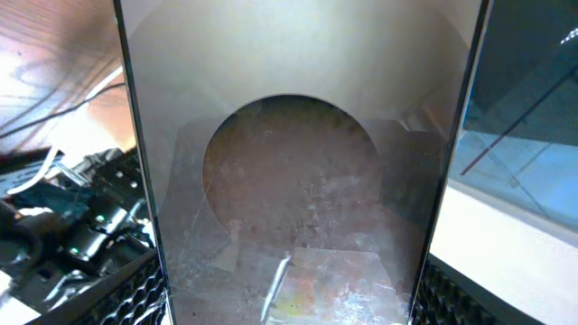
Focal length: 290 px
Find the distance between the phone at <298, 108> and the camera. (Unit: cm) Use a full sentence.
Looking through the camera, the phone at <298, 108> is about 6.9 cm away.
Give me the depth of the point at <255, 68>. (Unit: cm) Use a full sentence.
The range from the camera to the point at <255, 68> is 6.5 cm.
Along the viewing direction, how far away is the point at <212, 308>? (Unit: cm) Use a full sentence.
The range from the camera to the point at <212, 308> is 9.1 cm.
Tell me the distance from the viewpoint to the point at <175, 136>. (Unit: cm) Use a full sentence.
From the viewpoint of this photo, the point at <175, 136> is 7.2 cm away.
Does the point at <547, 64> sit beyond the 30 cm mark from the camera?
yes
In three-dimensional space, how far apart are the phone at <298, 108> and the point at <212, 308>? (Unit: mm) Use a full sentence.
The segment joining the phone at <298, 108> and the point at <212, 308> has a length of 68 mm.
